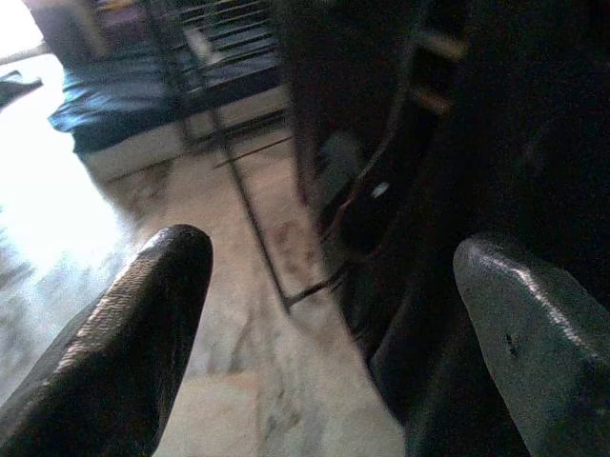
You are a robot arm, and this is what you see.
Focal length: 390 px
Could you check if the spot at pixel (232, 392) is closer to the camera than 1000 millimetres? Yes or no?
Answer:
Yes
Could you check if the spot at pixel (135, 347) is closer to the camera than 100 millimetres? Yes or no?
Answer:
Yes
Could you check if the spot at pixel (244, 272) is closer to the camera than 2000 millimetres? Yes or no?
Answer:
Yes
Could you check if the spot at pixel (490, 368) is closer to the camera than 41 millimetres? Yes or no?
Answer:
No
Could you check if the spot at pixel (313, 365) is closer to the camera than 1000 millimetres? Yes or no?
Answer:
Yes
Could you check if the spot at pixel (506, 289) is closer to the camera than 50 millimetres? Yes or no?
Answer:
No
